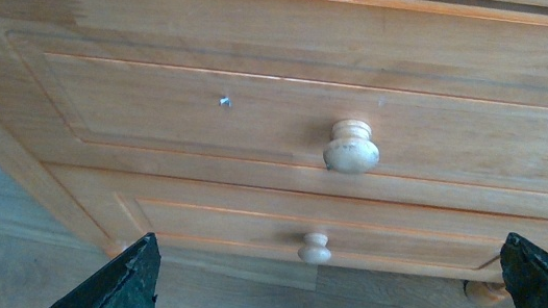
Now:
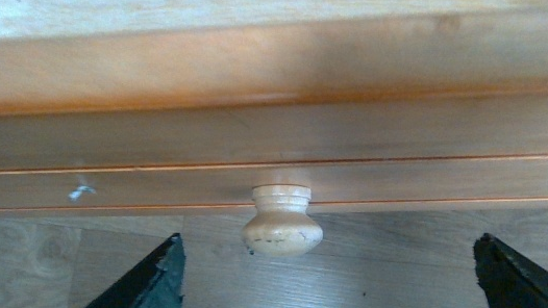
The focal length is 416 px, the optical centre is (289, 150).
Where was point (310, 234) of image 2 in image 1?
moved
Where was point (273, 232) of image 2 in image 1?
moved
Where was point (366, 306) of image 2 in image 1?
out of view
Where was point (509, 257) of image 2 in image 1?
on the gripper
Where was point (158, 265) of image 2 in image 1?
on the gripper
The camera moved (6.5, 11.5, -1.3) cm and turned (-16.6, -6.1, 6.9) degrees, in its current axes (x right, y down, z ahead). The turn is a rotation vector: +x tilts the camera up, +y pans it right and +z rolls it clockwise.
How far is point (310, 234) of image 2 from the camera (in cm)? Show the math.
Match in image 1: it moved, so can't triangulate
Depth ~ 12.0 cm
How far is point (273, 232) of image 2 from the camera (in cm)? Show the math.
Match in image 1: it moved, so can't triangulate
Depth ~ 11.7 cm
